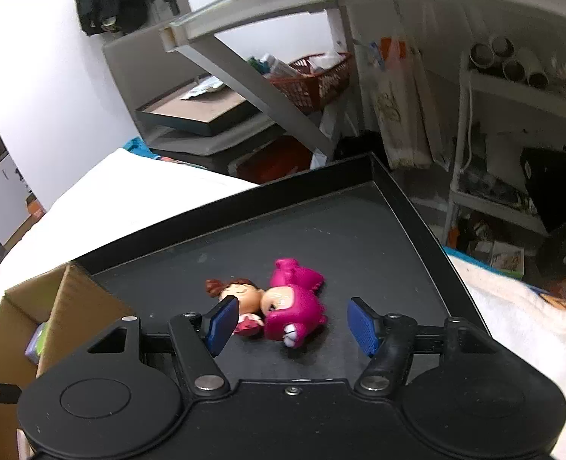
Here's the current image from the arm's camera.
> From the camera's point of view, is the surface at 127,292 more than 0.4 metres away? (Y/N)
N
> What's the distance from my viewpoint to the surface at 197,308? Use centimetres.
The distance from the camera to the surface at 197,308 is 22.6 centimetres.
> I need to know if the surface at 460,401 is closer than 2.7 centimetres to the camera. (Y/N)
N
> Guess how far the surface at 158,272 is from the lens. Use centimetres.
The surface at 158,272 has a depth from the camera of 26.9 centimetres.
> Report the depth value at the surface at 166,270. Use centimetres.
The estimated depth of the surface at 166,270 from the camera is 26.7 centimetres.
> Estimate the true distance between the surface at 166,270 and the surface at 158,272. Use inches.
The surface at 158,272 lies at a distance from the surface at 166,270 of about 0.4 inches.
